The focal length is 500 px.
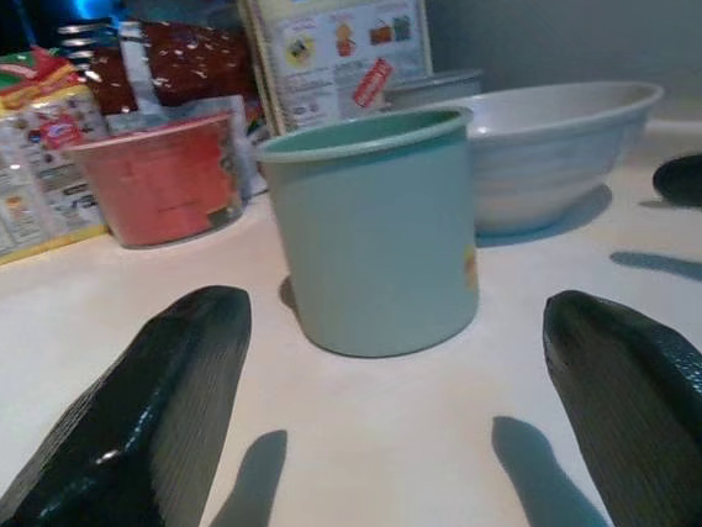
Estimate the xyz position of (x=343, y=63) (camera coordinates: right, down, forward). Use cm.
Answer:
(-0.6, -17.3, 43.4)

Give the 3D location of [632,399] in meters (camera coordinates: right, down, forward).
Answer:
(0.040, 0.019, 0.071)

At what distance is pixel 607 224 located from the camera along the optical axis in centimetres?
27.4

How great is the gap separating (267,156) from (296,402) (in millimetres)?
87

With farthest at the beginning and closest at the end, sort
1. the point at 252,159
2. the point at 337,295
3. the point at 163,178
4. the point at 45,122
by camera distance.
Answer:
the point at 252,159
the point at 45,122
the point at 163,178
the point at 337,295

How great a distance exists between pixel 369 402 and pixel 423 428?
0.076 ft

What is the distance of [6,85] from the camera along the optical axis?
45.8 centimetres

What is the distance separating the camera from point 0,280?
0.385 meters

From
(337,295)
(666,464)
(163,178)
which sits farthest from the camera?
(163,178)

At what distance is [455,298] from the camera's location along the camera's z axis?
0.194 meters

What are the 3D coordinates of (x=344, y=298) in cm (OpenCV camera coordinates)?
(-0.2, 1.3, 18.7)

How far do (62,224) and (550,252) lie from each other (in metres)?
0.404

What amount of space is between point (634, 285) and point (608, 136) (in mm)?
70

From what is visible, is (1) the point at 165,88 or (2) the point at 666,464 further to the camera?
(1) the point at 165,88

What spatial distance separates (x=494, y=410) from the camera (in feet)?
0.510

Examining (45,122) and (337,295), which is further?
(45,122)

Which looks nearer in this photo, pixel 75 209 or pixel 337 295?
pixel 337 295

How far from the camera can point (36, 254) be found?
1.430 ft

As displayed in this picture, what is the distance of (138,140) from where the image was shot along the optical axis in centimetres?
35.2

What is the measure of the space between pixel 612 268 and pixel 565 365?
159 mm

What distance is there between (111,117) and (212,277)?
24.2 centimetres

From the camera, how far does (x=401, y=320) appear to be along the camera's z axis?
18.7cm

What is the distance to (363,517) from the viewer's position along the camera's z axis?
127 mm
